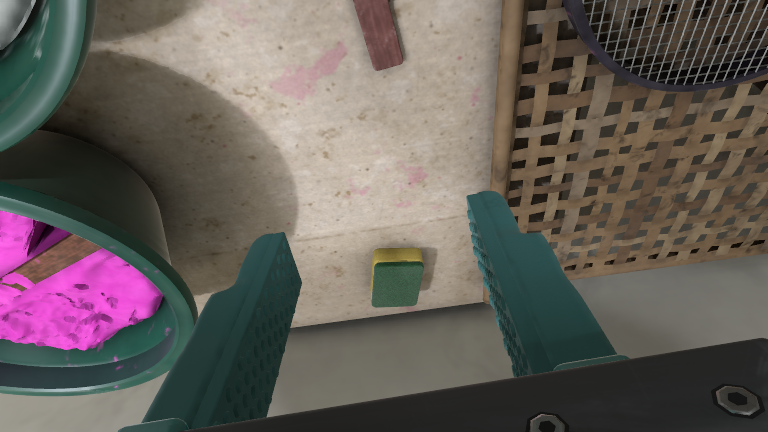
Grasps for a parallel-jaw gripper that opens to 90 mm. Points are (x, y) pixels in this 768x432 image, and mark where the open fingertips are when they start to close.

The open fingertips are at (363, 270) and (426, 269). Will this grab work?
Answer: Yes

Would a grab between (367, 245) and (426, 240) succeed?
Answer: No

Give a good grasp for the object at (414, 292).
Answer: [[364, 273], [425, 271]]

